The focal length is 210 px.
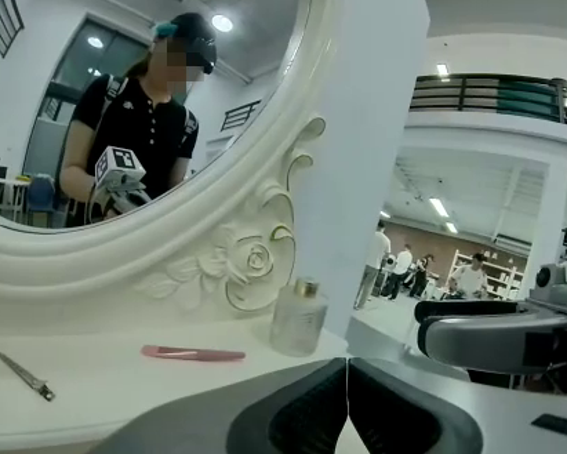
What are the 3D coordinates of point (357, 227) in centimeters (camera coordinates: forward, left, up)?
(52.4, -19.3, 0.3)

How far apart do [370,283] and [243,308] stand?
3.48 metres

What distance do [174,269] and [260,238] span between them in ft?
0.37

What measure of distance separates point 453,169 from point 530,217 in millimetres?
1779

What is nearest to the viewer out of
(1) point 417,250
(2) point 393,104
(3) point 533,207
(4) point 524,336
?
(4) point 524,336

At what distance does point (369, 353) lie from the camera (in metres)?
1.71

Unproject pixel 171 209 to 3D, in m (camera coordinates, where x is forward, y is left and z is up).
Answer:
(0.211, 0.113, 0.020)

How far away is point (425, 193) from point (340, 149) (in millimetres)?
3990

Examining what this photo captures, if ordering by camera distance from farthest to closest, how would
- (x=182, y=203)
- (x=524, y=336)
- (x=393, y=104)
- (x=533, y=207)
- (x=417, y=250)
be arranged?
(x=417, y=250)
(x=533, y=207)
(x=393, y=104)
(x=182, y=203)
(x=524, y=336)

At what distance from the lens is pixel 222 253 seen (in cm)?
26.6

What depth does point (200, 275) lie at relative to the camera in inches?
9.95

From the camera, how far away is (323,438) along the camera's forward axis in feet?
0.22

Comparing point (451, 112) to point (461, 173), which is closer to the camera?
point (451, 112)

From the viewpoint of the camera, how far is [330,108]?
37.8 centimetres

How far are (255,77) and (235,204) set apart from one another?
18.3cm

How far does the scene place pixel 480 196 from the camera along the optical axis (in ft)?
8.38

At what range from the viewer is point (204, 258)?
255 mm

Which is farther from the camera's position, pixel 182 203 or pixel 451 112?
pixel 451 112

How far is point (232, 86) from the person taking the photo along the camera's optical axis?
0.26 metres

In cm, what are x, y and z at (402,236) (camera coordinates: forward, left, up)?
(407.7, -258.1, -16.2)

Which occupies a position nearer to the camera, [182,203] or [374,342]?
[182,203]

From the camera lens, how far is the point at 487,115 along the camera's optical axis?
59.75 inches

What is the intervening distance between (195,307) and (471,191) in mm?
4070
